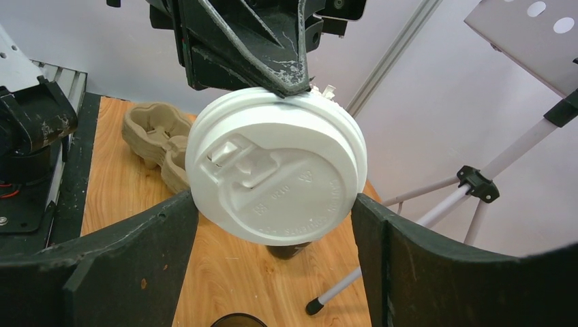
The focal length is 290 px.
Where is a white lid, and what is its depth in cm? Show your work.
Location: (275, 163)
Edge pixels: (185, 162), (366, 171)
Span in the image = sqrt((366 - 185)^2 + (171 - 162)^2) = 181 px
Real span: about 8.3 cm
Depth = focal length * real span / span in the image = 290 * 8.3 / 181 = 13.3 cm
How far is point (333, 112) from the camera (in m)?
0.125
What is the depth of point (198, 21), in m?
0.140
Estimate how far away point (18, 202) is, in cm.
37.8
